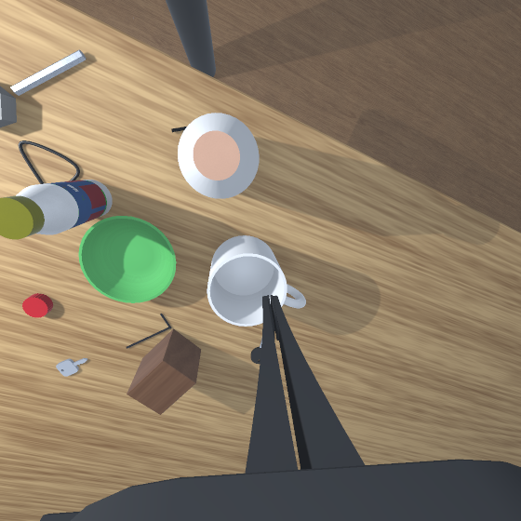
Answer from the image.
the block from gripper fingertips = 9.4 inches.
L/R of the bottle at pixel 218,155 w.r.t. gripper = Left.
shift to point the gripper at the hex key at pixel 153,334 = Left 5.6 inches, down 6.0 inches.
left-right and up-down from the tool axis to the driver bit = Left 7.9 inches, up 6.0 inches.
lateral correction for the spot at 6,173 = Left.
